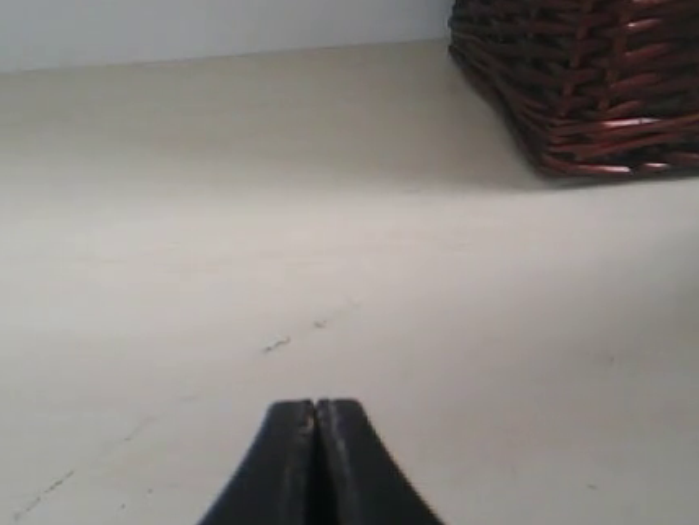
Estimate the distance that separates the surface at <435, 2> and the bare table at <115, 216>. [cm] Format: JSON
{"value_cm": 33.8}
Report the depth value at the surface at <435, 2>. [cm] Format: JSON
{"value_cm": 65.9}
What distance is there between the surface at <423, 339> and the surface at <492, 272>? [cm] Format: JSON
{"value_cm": 6.4}
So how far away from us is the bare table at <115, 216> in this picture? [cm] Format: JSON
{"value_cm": 46.8}
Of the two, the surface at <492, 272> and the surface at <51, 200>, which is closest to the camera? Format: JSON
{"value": "surface at <492, 272>"}
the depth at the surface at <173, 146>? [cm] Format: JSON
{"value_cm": 53.8}
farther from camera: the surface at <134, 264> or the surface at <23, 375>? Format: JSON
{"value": "surface at <134, 264>"}
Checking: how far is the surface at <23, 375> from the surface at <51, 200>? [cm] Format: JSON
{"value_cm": 15.6}
